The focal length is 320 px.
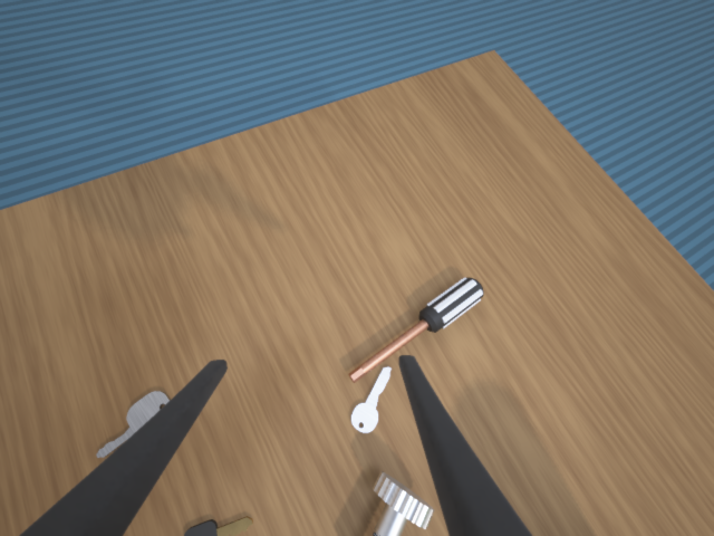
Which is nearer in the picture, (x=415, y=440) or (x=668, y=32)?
(x=415, y=440)

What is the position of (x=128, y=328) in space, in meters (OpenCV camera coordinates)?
(-0.170, 0.045, 0.239)

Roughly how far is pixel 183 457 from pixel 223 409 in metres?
0.036

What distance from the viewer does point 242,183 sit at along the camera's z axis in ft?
0.966

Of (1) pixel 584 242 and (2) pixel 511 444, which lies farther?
(1) pixel 584 242

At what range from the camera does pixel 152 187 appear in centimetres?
28.2

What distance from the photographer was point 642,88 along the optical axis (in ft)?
4.992

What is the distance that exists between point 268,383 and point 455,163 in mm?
273

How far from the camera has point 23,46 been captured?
3.847 feet

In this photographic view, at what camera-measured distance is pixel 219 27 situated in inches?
52.26

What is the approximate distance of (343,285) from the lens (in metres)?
0.272

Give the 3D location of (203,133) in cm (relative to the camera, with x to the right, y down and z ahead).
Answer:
(-54.0, -47.4, 113.3)

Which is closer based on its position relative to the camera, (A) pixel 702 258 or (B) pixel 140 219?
(B) pixel 140 219

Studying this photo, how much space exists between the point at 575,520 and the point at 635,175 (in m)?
1.565

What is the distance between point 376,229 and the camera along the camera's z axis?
294 millimetres

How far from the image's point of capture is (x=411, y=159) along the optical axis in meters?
0.328

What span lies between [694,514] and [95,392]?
44.5 centimetres
